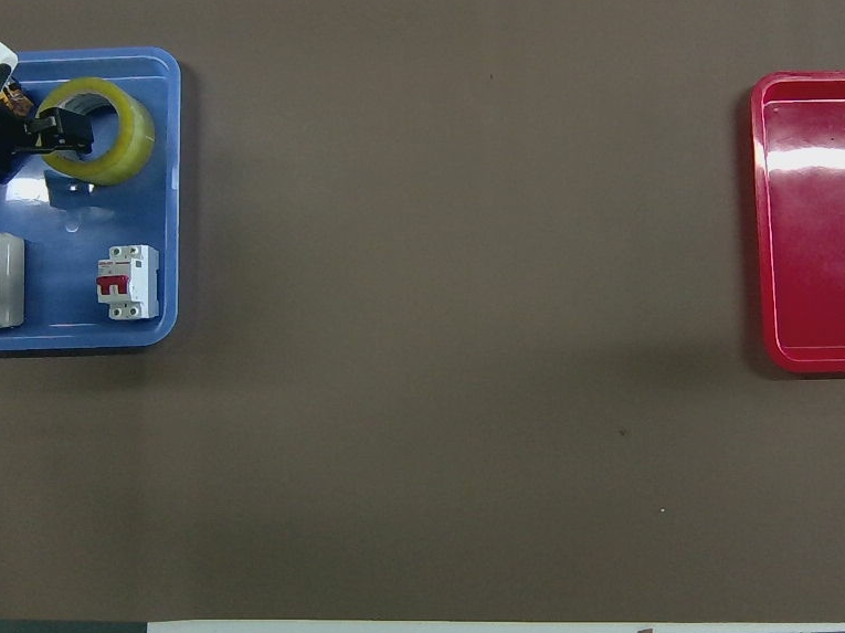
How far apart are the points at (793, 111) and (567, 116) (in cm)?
26.0
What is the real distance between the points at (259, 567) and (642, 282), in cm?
52.1
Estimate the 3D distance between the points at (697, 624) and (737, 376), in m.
0.268
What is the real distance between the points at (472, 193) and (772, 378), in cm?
39.4
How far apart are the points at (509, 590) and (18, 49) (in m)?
0.830
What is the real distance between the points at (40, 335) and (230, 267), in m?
0.213
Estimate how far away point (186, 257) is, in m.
0.838
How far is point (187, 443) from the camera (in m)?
0.830
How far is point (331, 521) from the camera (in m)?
0.819
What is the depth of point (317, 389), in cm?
84.3
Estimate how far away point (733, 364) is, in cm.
84.2
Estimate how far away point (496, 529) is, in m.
0.820
